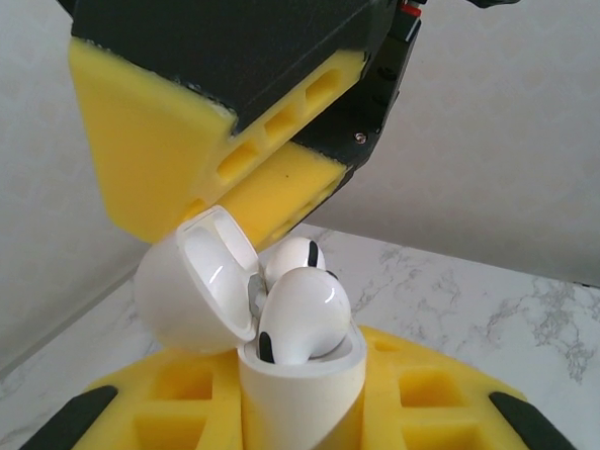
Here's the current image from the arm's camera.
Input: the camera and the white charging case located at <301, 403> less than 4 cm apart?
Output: nope
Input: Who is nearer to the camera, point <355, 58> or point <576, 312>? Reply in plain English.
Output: When point <355, 58> and point <576, 312> are compared by distance to the camera, the closer is point <355, 58>.
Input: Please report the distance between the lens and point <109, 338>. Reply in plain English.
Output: Point <109, 338> appears at a camera distance of 50.6 cm.
